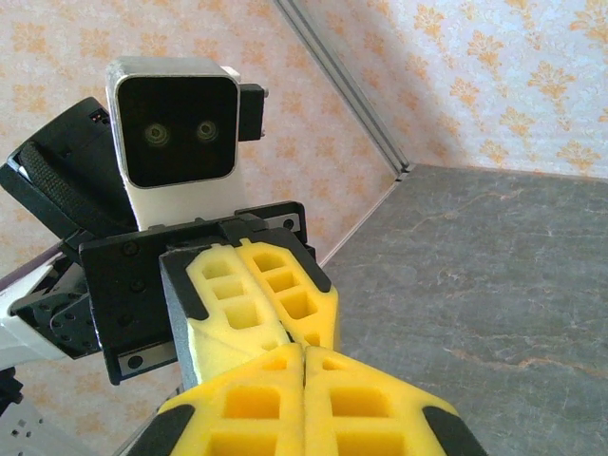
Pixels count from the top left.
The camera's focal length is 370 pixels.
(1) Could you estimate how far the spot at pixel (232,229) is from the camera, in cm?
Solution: 14.8
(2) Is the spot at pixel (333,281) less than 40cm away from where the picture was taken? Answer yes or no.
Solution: No.
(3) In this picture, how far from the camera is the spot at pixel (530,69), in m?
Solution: 0.471
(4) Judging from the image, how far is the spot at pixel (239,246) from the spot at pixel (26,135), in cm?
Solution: 68.4
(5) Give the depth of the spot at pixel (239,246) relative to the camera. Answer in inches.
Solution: 5.5
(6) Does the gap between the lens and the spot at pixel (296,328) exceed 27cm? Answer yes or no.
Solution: No.
